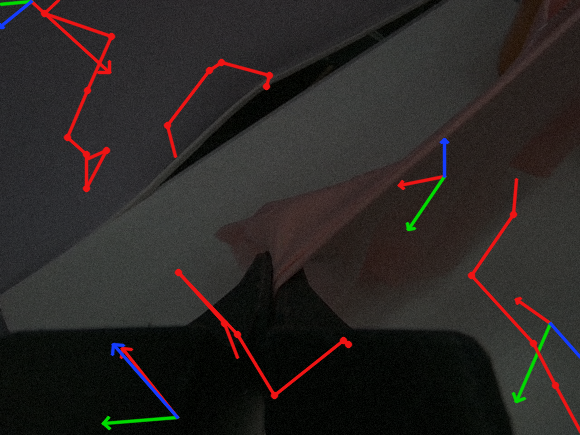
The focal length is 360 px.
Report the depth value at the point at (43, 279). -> The depth is 57.9 centimeters.
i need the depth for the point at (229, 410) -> Roughly 5.6 centimeters from the viewpoint.
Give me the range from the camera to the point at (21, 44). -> It's about 39.0 centimeters away.
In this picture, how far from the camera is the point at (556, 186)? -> 54.6 centimeters or so.
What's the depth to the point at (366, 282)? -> The depth is 51.4 centimeters.
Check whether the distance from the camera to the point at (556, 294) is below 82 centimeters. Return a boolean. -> True
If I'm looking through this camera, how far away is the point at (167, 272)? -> 55.6 centimeters or so.
